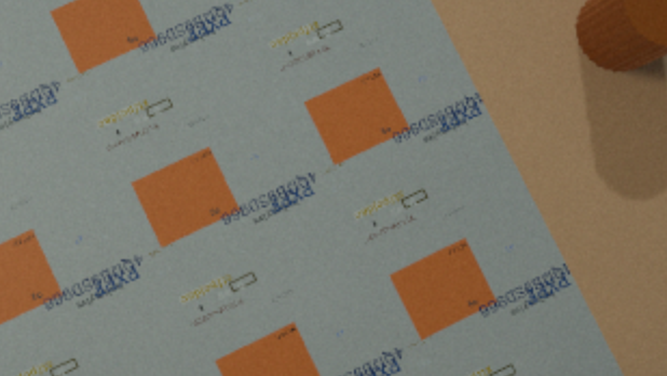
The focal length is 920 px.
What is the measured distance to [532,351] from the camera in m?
0.293

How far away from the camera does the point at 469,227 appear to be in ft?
0.963

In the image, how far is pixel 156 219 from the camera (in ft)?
0.901

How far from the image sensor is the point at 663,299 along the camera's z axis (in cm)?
30.3

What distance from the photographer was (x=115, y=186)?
273 millimetres
